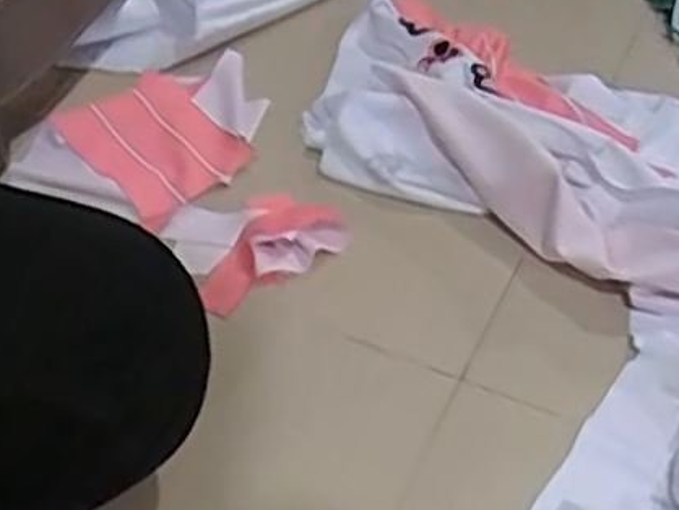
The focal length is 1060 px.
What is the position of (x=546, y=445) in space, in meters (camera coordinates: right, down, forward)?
(0.113, 0.104, 0.577)

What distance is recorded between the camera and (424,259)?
0.66 m

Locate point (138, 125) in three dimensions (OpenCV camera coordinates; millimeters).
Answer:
(-140, -90, 744)

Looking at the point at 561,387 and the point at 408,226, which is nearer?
the point at 561,387

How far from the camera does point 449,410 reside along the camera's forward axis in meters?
0.59

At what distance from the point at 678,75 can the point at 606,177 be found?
204mm

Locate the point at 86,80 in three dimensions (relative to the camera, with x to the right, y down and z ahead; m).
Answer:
(-0.183, -0.126, 0.774)

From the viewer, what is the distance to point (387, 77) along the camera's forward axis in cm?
73.3

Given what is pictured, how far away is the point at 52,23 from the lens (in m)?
0.71

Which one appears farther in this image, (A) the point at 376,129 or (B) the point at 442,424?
(A) the point at 376,129

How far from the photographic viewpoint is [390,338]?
0.62m

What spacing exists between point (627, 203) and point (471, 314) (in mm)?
125

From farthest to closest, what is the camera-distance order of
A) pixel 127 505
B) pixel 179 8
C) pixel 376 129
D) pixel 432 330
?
pixel 179 8, pixel 376 129, pixel 432 330, pixel 127 505

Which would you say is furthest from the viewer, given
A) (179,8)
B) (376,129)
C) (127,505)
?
(179,8)

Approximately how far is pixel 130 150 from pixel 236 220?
10.2cm

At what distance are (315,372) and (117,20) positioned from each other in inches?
14.24

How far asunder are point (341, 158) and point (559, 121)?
0.473ft

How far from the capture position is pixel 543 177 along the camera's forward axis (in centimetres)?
64.0

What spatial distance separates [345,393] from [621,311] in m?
0.17

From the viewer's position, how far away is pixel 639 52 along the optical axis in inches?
34.43

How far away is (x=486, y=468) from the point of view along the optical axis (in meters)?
0.57

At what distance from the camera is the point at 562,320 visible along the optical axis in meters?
0.63
